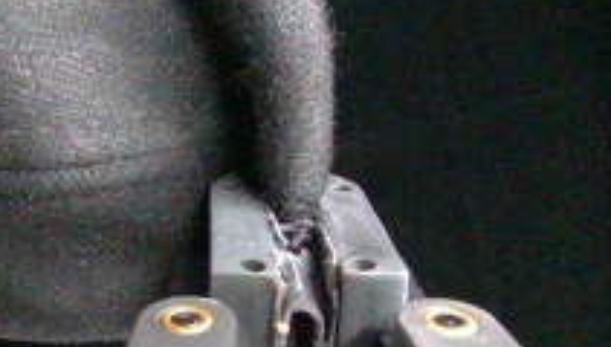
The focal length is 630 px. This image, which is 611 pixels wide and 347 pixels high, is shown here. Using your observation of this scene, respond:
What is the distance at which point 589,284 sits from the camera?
113.9cm

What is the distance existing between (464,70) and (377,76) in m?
0.163

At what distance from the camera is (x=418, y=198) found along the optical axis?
1255 mm

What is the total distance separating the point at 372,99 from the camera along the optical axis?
1.260 m

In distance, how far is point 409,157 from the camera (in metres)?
1.247

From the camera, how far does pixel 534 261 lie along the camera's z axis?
1176 mm

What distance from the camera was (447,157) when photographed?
3.972 feet

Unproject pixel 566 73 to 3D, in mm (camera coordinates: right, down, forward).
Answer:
(422, -163, 1094)

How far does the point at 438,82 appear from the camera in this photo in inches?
46.96

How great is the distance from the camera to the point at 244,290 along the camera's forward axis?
0.084 meters

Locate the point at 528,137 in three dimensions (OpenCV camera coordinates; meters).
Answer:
(0.379, -0.061, 1.139)

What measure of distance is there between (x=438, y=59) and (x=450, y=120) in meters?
0.113

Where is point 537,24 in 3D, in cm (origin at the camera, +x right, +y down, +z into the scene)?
(37.8, -24.6, 110.1)

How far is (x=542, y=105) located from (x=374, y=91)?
30.0 cm

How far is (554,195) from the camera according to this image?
44.71 inches

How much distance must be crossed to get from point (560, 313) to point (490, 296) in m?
0.119

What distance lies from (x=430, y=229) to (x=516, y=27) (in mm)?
399
